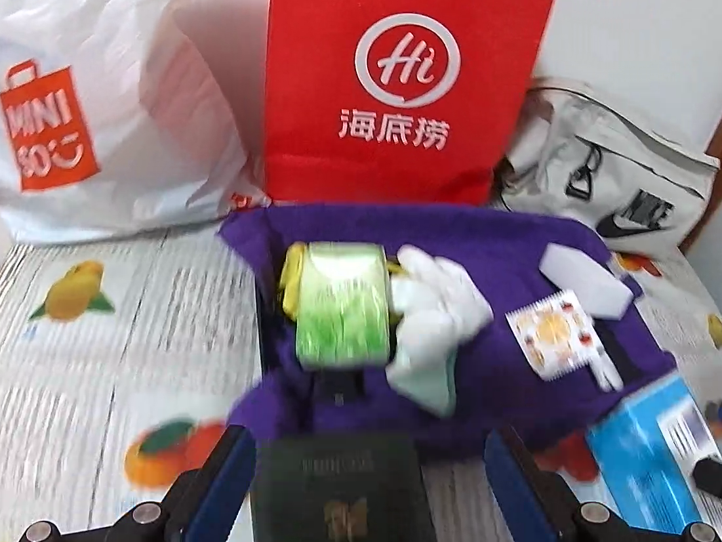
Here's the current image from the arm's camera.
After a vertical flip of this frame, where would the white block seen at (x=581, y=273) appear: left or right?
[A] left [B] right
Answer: B
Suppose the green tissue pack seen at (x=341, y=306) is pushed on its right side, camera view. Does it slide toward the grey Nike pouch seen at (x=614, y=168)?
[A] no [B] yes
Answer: A
